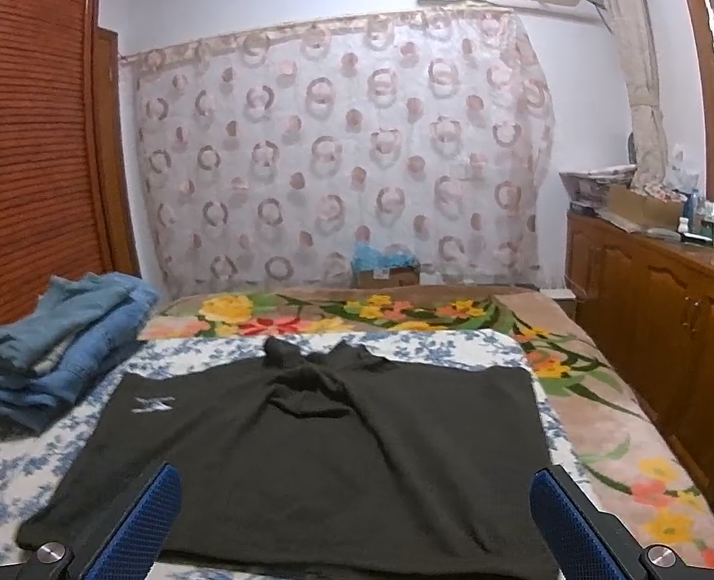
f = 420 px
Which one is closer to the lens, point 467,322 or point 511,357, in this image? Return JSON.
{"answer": "point 511,357"}

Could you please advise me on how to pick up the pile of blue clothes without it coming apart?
Support the pile from underneath and lift it slowly, keeping it level so the layers don't slide off.

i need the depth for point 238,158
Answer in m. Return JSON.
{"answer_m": 2.17}

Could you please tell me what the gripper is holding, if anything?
It isn't holding anything.

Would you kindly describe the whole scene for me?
This looks like a bedroom, with a dark garment spread out on a blue-and-white floral cloth and a pile of blue clothes to the left. Behind it is a colourful floral cover, and a pale curtain patterned with circles hangs along the back wall. There is reddish-brown slatted woodwork on the left and a wooden cabinet with assorted items on top on the right.

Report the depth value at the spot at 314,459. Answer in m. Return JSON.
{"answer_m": 0.29}

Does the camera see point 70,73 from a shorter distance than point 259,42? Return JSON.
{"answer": true}

